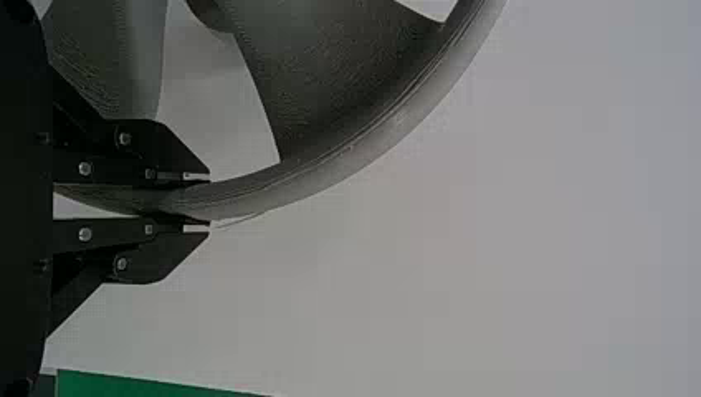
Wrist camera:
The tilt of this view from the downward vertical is 6°.
